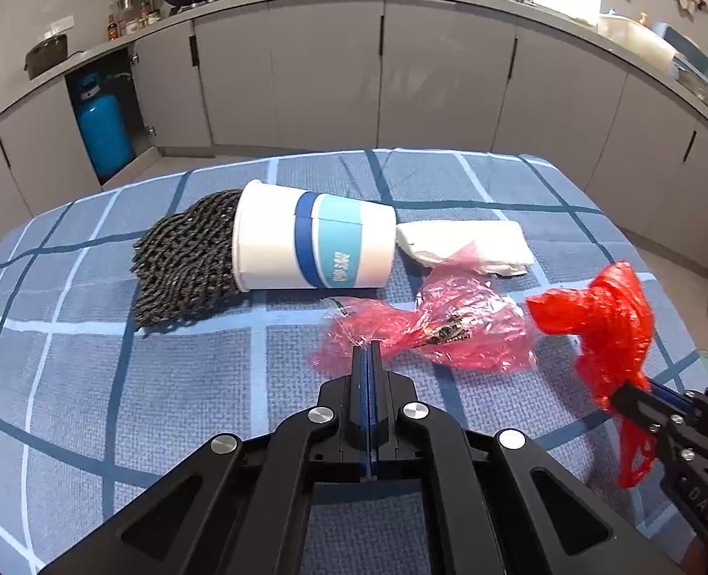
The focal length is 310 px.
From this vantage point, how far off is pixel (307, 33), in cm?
82 centimeters
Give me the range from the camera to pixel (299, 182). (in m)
0.29 meters
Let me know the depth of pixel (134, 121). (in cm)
128 centimeters
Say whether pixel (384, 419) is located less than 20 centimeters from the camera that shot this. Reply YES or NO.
YES
